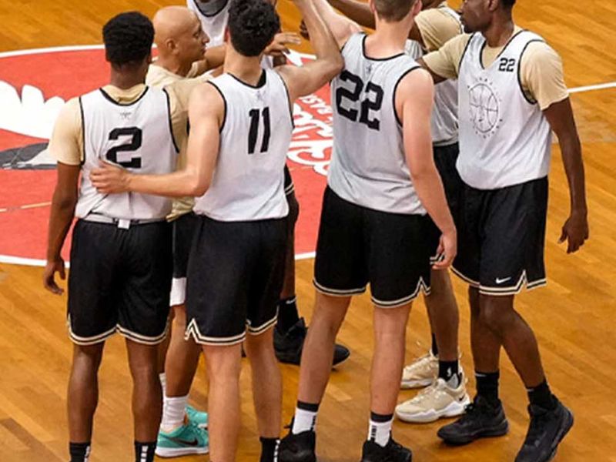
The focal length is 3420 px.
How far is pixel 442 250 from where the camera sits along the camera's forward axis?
13.4 m

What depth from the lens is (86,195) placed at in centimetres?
1287

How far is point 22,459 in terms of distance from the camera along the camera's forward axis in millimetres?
14172

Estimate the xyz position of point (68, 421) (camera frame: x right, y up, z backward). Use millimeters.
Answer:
(-972, -772, -13852)

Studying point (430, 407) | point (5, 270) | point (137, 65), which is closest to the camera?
point (137, 65)

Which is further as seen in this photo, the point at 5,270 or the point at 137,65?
the point at 5,270

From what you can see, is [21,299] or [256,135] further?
[21,299]

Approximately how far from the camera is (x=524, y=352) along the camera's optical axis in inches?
554

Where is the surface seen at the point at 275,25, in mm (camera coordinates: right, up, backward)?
(-120, 754, -12562)

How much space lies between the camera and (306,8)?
13.3 meters

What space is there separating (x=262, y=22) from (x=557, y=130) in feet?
5.19

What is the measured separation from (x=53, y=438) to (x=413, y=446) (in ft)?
5.06

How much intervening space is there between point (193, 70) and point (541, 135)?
4.72ft

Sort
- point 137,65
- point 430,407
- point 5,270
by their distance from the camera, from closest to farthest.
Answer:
1. point 137,65
2. point 430,407
3. point 5,270

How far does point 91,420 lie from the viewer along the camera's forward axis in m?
13.4

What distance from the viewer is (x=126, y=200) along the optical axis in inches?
504

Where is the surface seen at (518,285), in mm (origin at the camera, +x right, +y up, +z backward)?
(855, -220, -13875)

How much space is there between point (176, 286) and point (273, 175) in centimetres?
130

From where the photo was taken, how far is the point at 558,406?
14.4 m

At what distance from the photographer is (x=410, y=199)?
13.4 metres

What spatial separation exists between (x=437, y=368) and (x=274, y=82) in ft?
10.4

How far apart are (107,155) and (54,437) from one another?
232cm

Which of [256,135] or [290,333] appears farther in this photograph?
[290,333]
